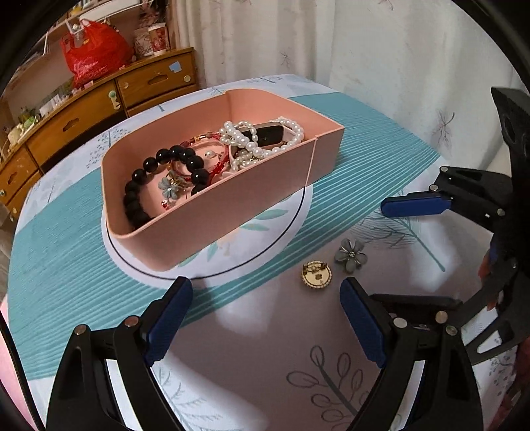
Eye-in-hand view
estimated depth of the round gold brooch at column 316, row 274 ... 11.9 cm
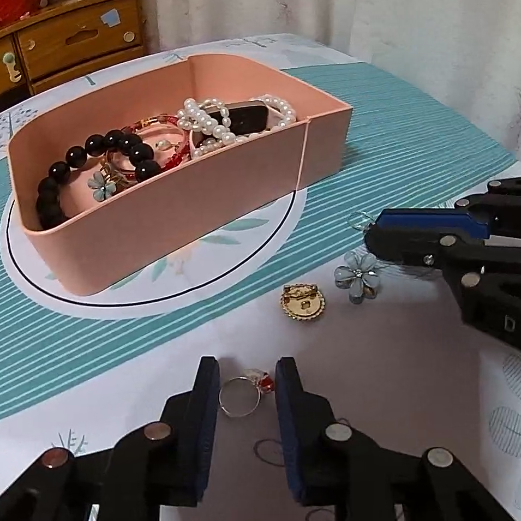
estimated depth of the gold round brooch at column 302, row 303 ... 14.2 cm
